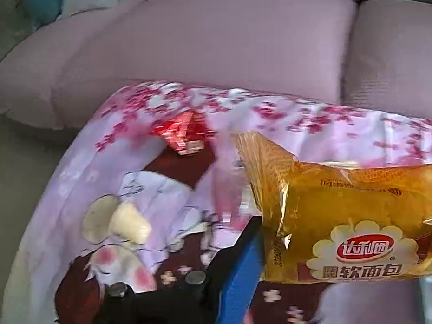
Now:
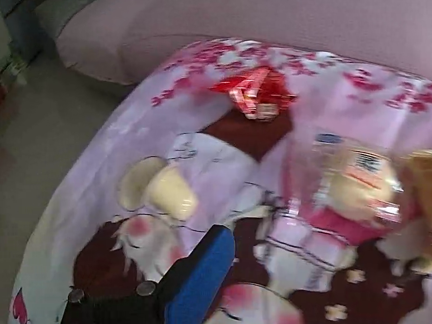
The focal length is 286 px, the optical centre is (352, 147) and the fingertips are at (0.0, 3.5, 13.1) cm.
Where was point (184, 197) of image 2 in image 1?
[141, 224]
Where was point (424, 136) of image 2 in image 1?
[320, 151]
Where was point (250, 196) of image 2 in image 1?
[191, 216]
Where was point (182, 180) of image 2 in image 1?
[136, 212]
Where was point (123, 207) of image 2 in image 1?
[89, 241]
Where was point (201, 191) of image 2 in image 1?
[152, 218]
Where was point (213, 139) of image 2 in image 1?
[154, 175]
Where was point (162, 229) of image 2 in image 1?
[126, 255]
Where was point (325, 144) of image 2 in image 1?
[243, 168]
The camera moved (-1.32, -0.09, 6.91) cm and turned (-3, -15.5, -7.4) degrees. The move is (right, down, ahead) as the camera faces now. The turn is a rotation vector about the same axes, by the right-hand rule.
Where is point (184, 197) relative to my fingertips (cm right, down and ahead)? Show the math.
Same point in image 1: (141, 224)
Lens distortion: too large to triangulate
Depth by eye: about 20.1 cm
Right of the camera: about -13.6 cm
Down from the camera: about 4.1 cm
Offset = (right, down, depth) - fingertips = (-13.6, 4.1, 20.1) - (0.0, 3.5, 13.1) = (-13.6, 0.6, 7.0) cm
Between the fingers? no
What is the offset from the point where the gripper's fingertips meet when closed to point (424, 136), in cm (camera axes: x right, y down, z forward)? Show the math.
Same point in image 1: (320, 151)
Lens distortion: small
With the camera's turn undone = (320, 151) rotated by (3, 15.5, 7.4) degrees = (398, 137)
Shift in x = 398 - 424 = -26 px
Pixels from centre = 398 - 352 = 46 px
Depth = (focal length * move right - pixels from centre * move ahead) / shift = (286 * (-1.32) - 46 * 6.91) / (-26) = (-377.52 - 317.86) / (-26) = -695.38 / (-26) = 26.7 cm
Right of the camera: about 6.9 cm
Down from the camera: about -1.0 cm
Offset = (right, down, depth) - fingertips = (6.9, -1.0, 26.7) - (0.0, 3.5, 13.1) = (6.9, -4.5, 13.6) cm
Between the fingers? no
